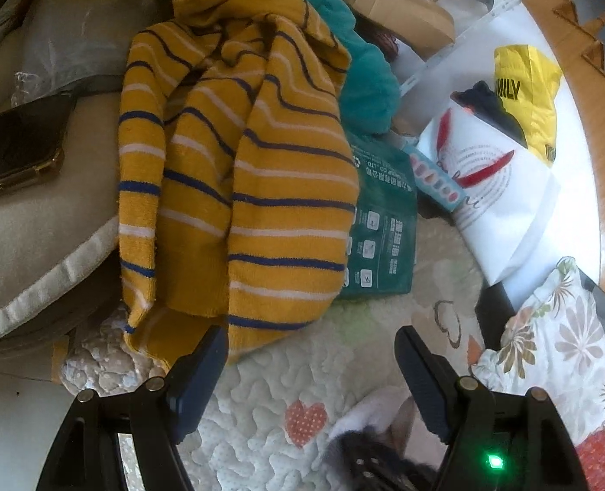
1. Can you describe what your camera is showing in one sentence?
A mustard-yellow striped cloth lies over a cluttered, quilted surface among bags, packs and floral fabric, with a phone on a beige cushion to the left and two black gripper fingers at the bottom.
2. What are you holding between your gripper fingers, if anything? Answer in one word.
Nothing
3. Quick one: the white bag at (501, 192) nearer the lens than the green printed pack at (380, 227)?
nope
4. What's the distance to the teal cloth at (367, 80) from the camera position? Measure in mm.
~290 millimeters
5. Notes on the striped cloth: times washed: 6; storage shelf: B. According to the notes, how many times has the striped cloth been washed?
6 times
6. camera to the point at (386, 99) distance pls
Measure in mm.
~321 millimeters
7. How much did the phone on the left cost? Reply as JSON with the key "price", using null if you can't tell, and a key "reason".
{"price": null, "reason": "The photo doesn't show what the phone cost."}
